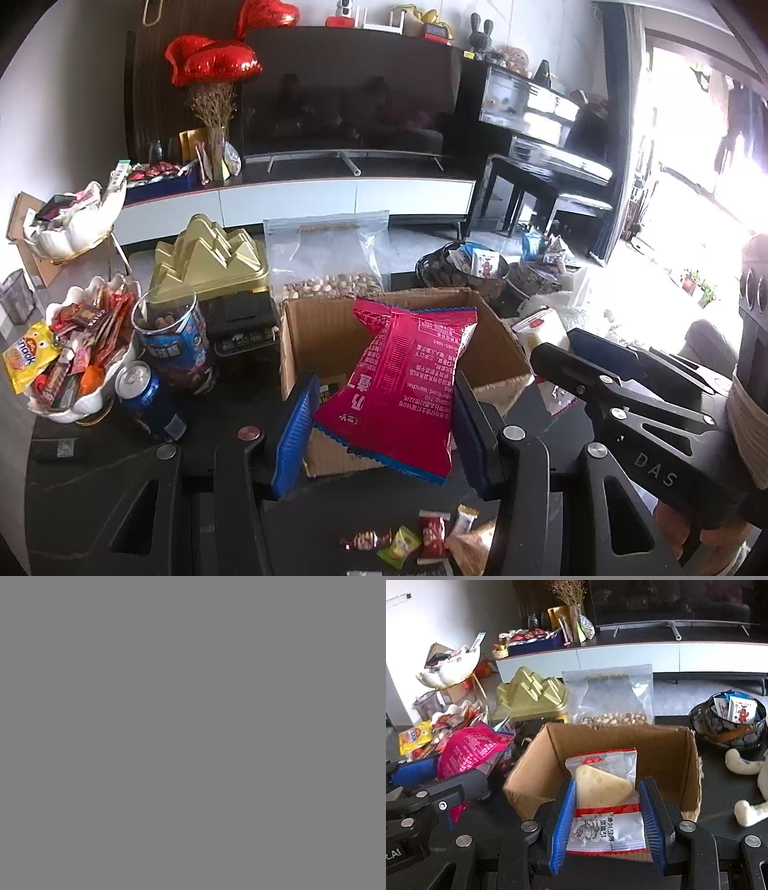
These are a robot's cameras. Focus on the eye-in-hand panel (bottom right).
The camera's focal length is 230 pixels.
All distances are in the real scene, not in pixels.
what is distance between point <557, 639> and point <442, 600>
1.84 m
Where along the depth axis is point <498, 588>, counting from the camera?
2.84 m
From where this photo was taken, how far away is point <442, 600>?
1.95 m
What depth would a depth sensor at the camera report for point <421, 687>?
1.97 m
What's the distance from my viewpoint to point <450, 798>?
0.11 m
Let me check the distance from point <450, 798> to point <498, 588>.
3.77 m
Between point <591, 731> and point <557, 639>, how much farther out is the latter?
1.06 m
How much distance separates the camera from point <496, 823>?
0.42 m
